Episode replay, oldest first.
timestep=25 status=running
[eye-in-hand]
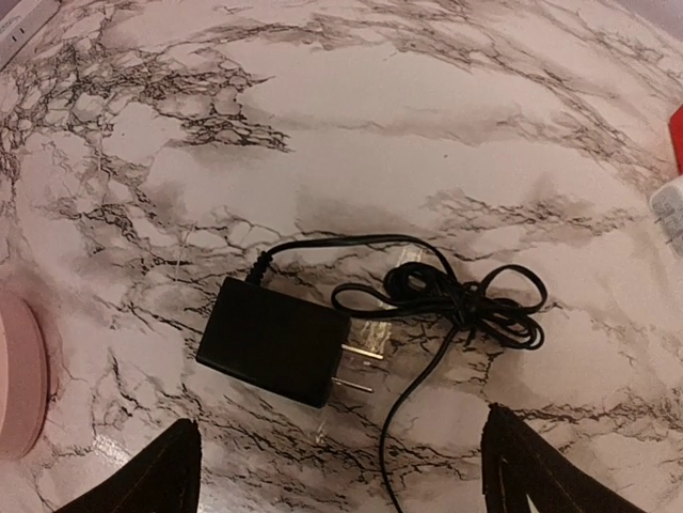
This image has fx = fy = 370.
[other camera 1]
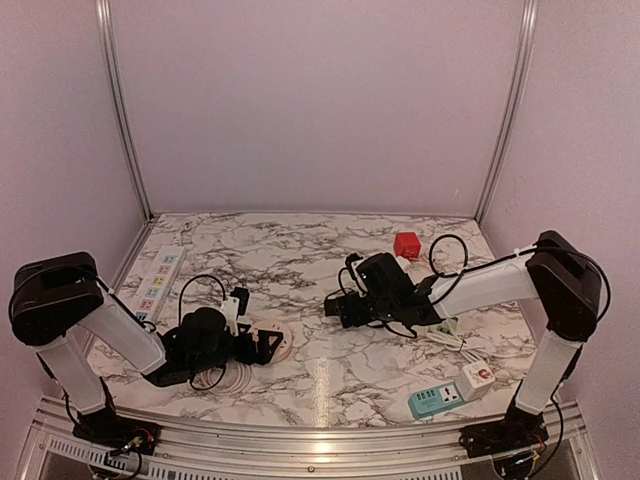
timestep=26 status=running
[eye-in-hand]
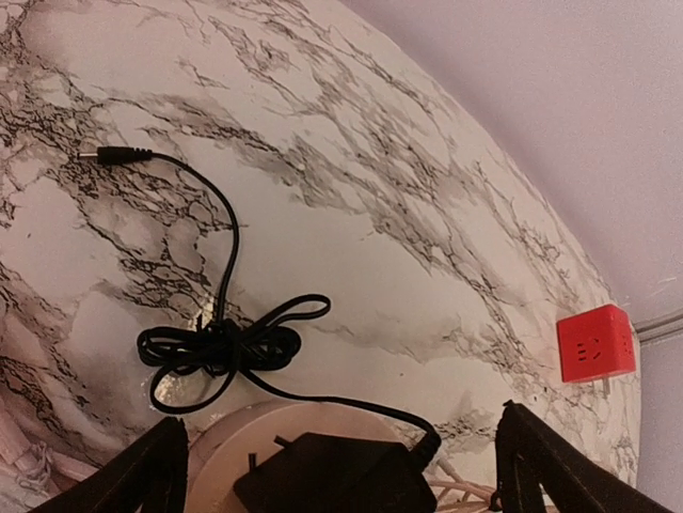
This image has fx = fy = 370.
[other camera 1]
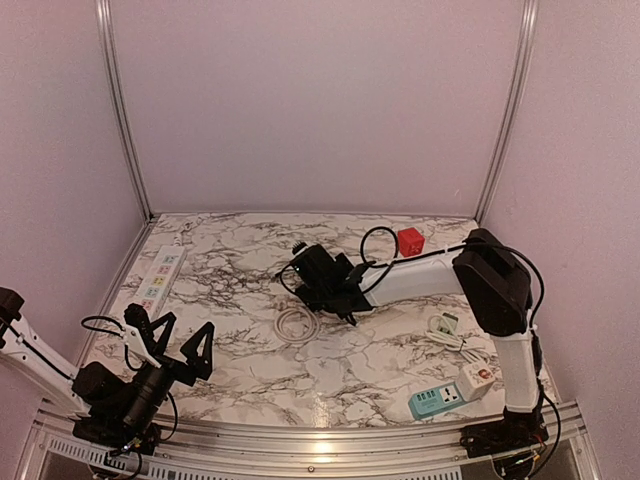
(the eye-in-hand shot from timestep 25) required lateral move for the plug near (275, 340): left
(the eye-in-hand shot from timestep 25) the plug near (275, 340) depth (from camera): 12 cm
